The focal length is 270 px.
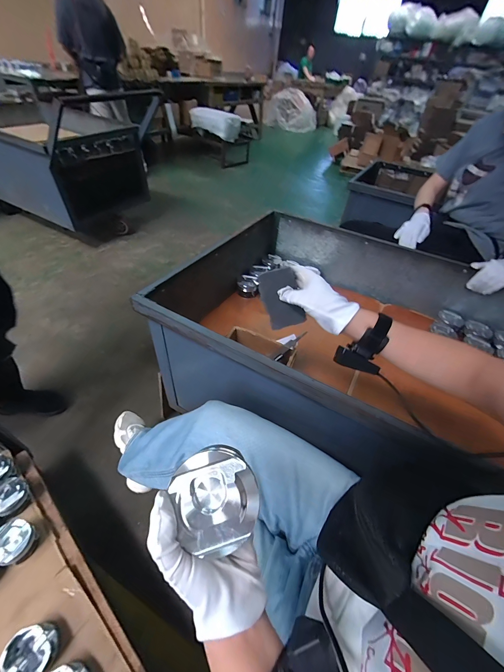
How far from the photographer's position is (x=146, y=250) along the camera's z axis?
1.980m

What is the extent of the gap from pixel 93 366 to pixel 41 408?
245 millimetres

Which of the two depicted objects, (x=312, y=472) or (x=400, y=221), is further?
(x=400, y=221)

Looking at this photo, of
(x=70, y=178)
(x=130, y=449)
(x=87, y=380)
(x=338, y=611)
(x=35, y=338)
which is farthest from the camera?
(x=70, y=178)

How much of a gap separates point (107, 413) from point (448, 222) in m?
1.609

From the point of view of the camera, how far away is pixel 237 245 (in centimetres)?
94.2

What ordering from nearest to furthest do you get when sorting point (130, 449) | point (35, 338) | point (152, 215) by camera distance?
1. point (130, 449)
2. point (35, 338)
3. point (152, 215)

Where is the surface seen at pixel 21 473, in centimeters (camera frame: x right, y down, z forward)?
(-66.6, 39.7, 78.1)

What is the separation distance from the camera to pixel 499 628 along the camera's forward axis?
173 mm

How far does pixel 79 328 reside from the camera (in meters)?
1.423

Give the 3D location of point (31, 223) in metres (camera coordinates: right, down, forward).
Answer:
(-1.773, -0.904, 2.172)

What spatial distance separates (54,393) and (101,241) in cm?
126.9

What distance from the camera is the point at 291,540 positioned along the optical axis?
427 mm

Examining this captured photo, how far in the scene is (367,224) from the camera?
3.539ft

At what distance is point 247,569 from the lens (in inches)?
9.83

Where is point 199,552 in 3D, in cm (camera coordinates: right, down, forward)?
(-4.5, 18.6, 23.2)

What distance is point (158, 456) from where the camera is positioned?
0.612 m

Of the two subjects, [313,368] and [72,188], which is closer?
[313,368]

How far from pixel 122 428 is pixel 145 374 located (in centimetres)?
50.7

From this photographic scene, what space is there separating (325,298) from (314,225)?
27.64 inches

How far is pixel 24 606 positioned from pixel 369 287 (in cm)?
133.8

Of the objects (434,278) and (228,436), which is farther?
(434,278)

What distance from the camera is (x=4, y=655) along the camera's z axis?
518 mm
